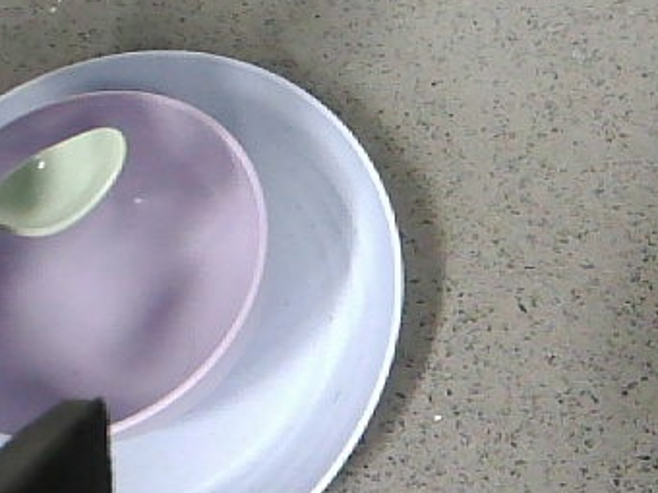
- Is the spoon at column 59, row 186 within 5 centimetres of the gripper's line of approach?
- no
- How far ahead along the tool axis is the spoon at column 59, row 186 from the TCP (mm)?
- It's 197 millimetres.
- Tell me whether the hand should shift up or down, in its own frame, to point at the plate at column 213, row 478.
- To aim directly at the plate at column 213, row 478, the end effector must shift, in its own frame, down.
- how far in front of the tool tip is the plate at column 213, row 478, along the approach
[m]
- Approx. 0.189 metres.
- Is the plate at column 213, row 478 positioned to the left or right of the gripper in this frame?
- That's left.
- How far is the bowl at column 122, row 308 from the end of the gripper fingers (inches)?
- It's 11.2 inches.
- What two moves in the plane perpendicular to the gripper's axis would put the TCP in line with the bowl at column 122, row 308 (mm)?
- Aligning the claw with the bowl at column 122, row 308 in the gripper's frame takes 109 millimetres to the left and 93 millimetres down.
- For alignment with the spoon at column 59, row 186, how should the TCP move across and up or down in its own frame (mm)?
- The gripper should go 110 millimetres to the left and 26 millimetres down.
